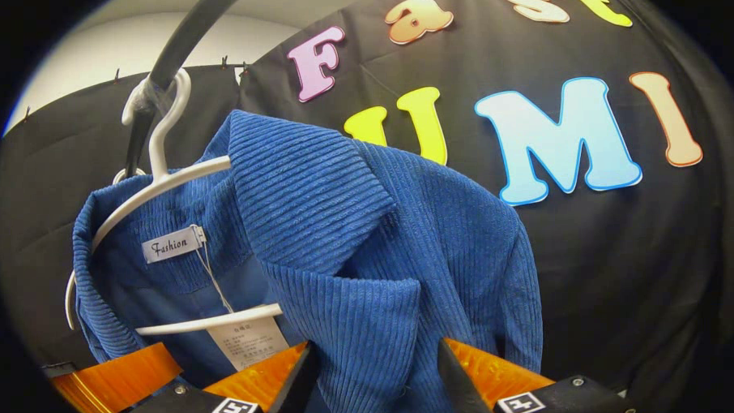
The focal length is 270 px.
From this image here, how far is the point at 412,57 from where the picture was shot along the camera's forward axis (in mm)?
626

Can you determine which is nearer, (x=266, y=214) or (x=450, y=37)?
(x=266, y=214)

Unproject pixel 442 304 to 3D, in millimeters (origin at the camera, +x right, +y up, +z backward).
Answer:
(43, -63, -135)

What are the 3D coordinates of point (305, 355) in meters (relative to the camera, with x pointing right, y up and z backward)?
(-0.034, -0.090, -0.115)

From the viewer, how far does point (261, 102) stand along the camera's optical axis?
38.70 inches

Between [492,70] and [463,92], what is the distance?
0.353 ft

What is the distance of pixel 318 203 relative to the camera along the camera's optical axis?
0.12m

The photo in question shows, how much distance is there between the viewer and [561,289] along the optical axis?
46.3cm

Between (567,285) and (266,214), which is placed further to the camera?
(567,285)

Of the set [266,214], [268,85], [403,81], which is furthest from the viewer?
[268,85]

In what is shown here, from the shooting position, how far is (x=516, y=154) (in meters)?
0.51

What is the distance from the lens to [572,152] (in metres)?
0.43

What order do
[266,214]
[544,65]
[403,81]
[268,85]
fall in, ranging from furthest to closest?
[268,85], [403,81], [544,65], [266,214]

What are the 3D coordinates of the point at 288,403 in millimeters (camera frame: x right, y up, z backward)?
(-35, -92, -75)

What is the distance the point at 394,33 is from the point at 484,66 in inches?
12.47

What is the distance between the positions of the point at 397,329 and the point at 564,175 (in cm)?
55.1

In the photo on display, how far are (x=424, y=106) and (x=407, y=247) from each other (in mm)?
613

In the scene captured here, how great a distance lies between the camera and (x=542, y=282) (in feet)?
1.61

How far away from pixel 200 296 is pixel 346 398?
12.8 cm

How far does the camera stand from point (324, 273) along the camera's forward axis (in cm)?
11.9

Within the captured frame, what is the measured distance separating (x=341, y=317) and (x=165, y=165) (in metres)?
0.14

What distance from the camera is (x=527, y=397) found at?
54 mm

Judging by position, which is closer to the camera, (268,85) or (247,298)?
(247,298)
